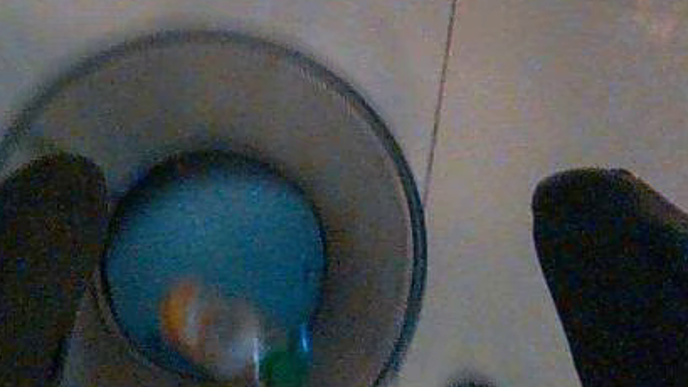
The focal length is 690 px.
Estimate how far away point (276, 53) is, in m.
0.392
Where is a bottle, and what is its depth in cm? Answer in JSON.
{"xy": [216, 330], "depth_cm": 57.3}
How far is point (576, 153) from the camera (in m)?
0.642
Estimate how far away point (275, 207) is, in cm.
60.5
